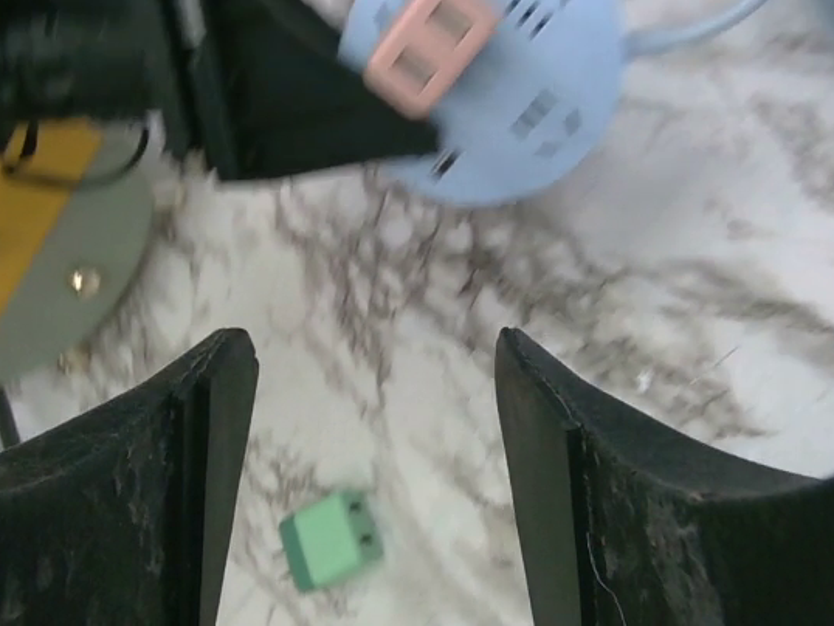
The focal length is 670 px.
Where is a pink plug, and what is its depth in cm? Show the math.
Position in the image: (434, 37)
Opposite edges: (395, 17), (464, 70)
Apparent size = √((464 − 395)² + (70 − 17)²) = 87 px
Real size ≈ 2.7 cm
Distance = focal length × real size / apparent size = 670 × 2.7 / 87 = 20.8 cm
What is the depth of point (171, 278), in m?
0.52
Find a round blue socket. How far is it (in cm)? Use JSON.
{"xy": [521, 115], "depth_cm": 25.8}
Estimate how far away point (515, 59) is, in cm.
24.9
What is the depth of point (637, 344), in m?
0.33
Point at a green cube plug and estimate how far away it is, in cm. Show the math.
Position in the image: (330, 536)
Opposite edges: (288, 555), (372, 524)
Apparent size = √((372 − 288)² + (555 − 524)²) = 90 px
Real size ≈ 4.9 cm
Distance = focal length × real size / apparent size = 670 × 4.9 / 90 = 36.5 cm
